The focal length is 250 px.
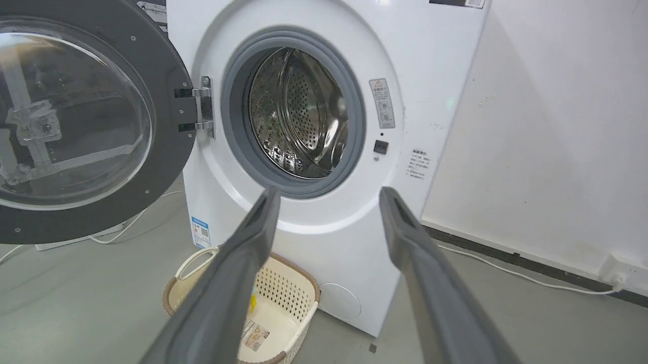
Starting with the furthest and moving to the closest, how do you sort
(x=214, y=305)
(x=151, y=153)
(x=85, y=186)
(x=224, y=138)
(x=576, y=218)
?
(x=576, y=218)
(x=224, y=138)
(x=151, y=153)
(x=85, y=186)
(x=214, y=305)

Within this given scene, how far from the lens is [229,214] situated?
657 millimetres

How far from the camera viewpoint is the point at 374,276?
0.518 meters

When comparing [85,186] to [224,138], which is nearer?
[85,186]

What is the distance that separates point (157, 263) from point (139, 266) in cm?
4.7

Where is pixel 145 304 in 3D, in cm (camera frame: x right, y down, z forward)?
(-45.7, 32.6, 62.6)

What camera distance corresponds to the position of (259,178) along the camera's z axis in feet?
1.938

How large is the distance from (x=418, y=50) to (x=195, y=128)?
484 millimetres

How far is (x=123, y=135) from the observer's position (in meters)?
0.455

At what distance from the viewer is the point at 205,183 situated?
0.654 meters

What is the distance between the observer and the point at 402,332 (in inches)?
25.18

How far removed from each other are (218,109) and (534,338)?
1014 millimetres

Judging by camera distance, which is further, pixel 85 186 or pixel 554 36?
pixel 554 36

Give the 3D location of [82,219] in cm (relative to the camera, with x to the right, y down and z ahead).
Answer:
(-46.3, 8.0, 46.3)

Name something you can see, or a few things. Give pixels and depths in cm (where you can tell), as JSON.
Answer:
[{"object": "washing machine door", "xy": [167, 76], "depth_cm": 48.3}, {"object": "white washing machine", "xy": [314, 243], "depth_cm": 56.0}, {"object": "cream perforated basket", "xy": [283, 288], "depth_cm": 63.0}, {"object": "white cable", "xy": [506, 270]}]

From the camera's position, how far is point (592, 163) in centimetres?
71.0

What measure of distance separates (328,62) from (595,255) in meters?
1.072

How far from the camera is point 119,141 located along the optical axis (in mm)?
454
